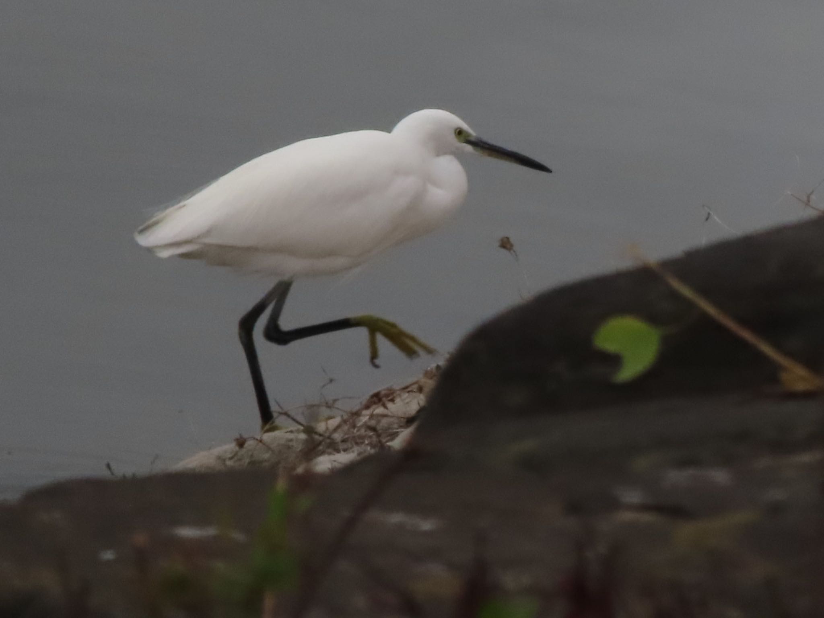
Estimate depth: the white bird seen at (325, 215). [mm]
1993 millimetres
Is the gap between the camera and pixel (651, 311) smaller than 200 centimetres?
Yes
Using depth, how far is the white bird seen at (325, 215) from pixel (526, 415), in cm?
88.8 centimetres
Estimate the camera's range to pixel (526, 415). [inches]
44.4 inches
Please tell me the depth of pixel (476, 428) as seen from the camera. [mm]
1120 millimetres
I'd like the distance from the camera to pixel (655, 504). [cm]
104.5 centimetres
